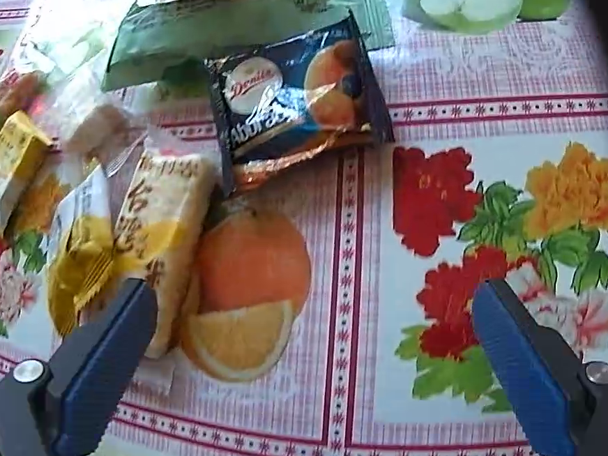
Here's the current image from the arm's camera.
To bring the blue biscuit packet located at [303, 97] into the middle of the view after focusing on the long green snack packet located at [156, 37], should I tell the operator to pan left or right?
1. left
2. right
2
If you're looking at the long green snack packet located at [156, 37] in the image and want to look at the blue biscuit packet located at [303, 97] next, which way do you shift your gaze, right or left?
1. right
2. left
1
